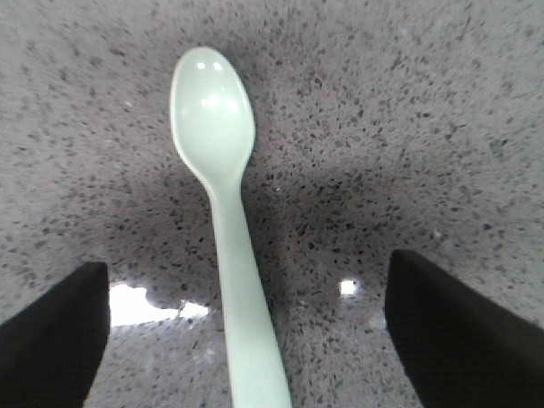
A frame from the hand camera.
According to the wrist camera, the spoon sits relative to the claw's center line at 3.1 cm up.
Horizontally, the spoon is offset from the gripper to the left.
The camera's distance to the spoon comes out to 17.1 cm.
